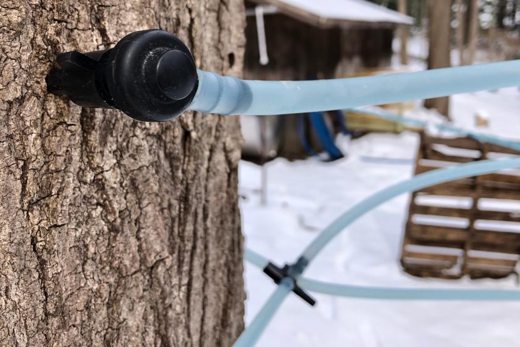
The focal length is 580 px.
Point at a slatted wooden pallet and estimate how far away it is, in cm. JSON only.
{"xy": [469, 215], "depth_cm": 454.7}
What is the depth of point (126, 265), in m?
1.827
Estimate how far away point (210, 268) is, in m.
2.005
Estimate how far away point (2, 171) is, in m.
1.696
